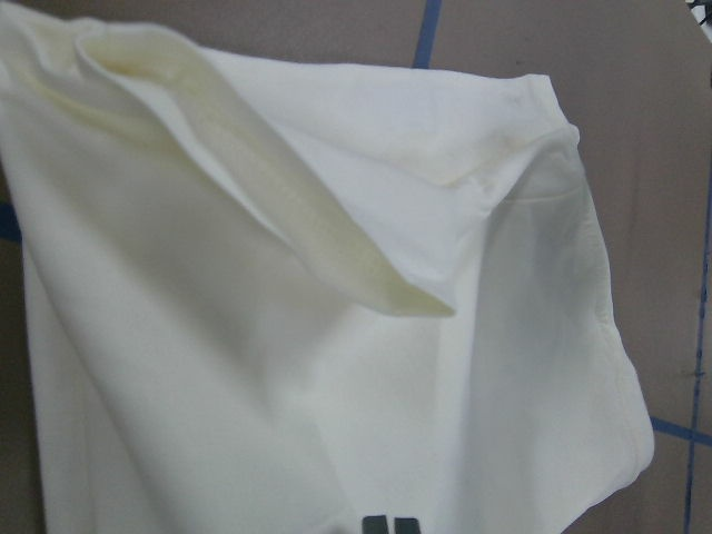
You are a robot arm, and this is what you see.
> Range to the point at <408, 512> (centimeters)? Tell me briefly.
Around 22.1cm.
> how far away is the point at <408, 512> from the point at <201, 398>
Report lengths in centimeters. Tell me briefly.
Roughly 11.3cm in a straight line.
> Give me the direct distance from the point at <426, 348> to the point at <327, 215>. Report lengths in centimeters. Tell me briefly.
Roughly 9.8cm.
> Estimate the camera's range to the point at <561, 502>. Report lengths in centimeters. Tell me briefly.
The camera is 29.1cm from the point at <561, 502>.
